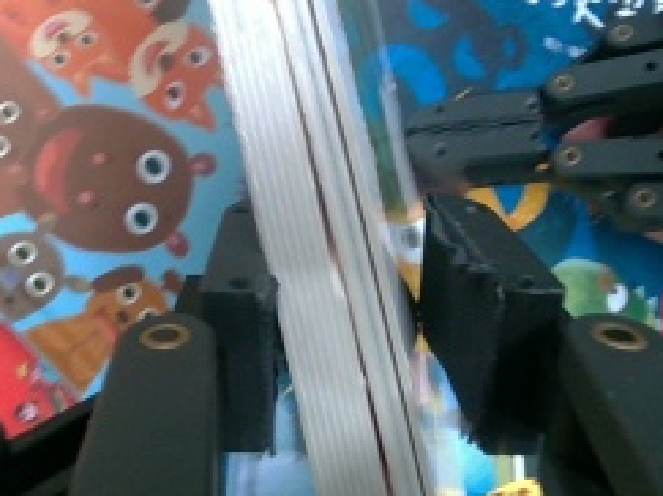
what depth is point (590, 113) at 19.7 cm
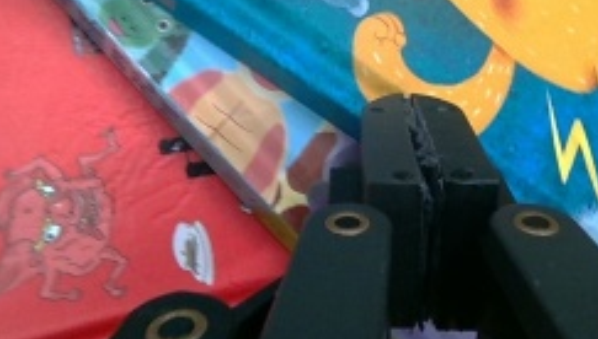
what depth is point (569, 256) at 6.2 cm
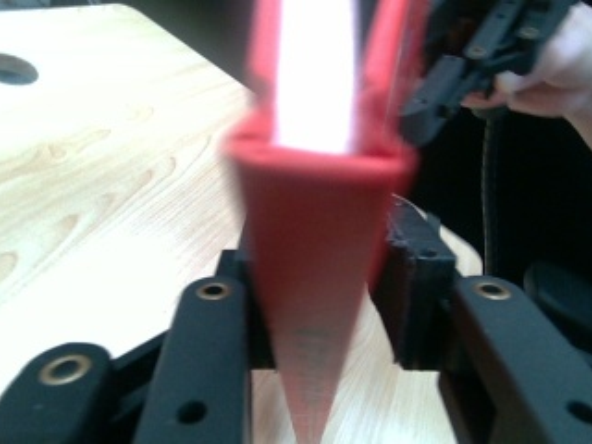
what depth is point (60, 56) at 40.5 cm
